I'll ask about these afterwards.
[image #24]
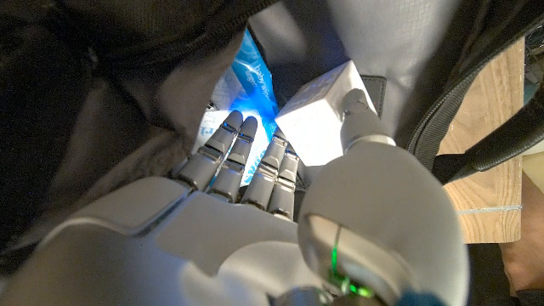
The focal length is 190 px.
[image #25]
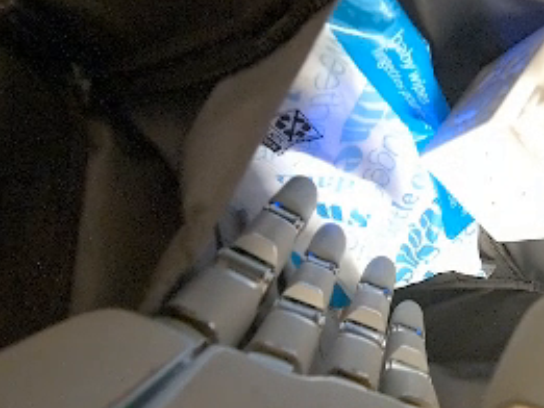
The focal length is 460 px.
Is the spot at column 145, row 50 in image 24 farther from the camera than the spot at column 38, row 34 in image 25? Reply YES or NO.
NO.
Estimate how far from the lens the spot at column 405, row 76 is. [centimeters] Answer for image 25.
Approx. 17.6 cm.
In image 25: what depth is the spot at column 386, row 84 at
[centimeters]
Approx. 18.1 cm.
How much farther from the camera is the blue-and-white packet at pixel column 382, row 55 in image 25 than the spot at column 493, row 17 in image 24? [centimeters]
6.8 cm.
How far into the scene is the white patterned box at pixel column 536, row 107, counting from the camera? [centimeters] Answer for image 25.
Approx. 14.0 cm.
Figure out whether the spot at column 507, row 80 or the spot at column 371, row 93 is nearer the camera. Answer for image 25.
The spot at column 507, row 80.
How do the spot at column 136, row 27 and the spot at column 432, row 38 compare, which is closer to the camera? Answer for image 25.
The spot at column 136, row 27.
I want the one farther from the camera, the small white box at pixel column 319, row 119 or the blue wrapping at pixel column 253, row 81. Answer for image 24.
The blue wrapping.
